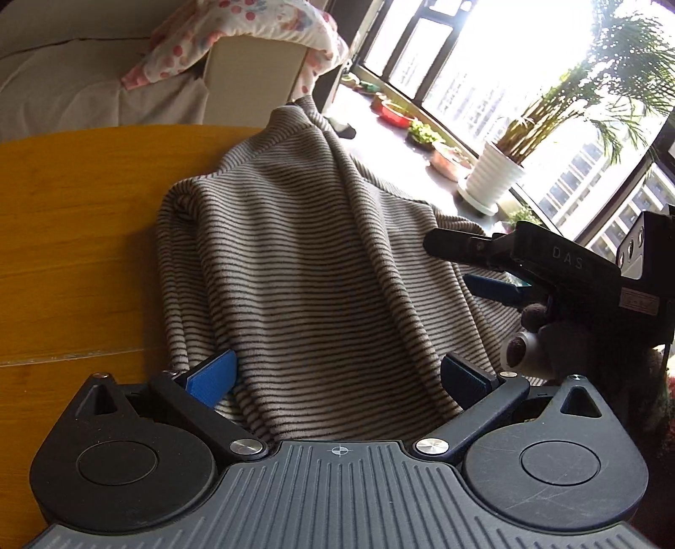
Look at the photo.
distance camera to the orange wooden table at pixel column 76, row 237 ... 0.159 m.
the grey striped sweater at pixel column 304, row 270 camera range ... 0.189 m.
viewer distance to the surface at column 311, row 126 ... 0.252 m.
